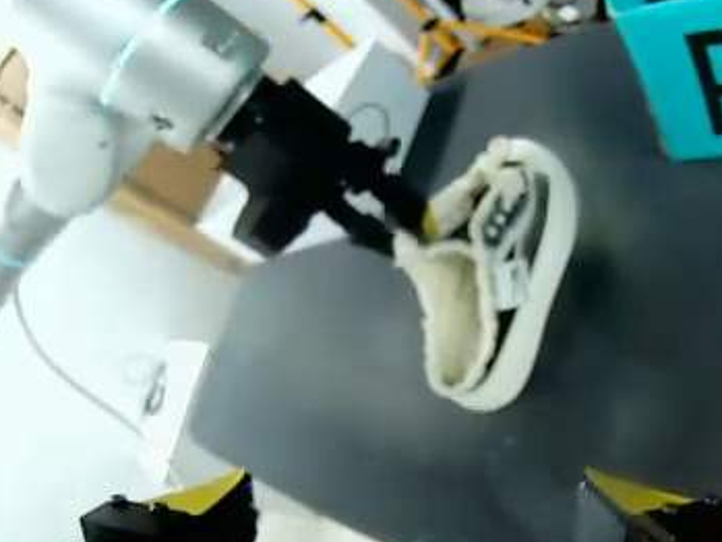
Question: depth from camera for the spot at pixel 121,454
Answer: 136 centimeters

Question: What's the spatial distance between the spot at pixel 427,408 and the spot at pixel 71,305?
Answer: 145 centimeters

Question: is the spot at pixel 567,234 nearer to camera compared to the spot at pixel 373,418
Yes or no?
Answer: yes

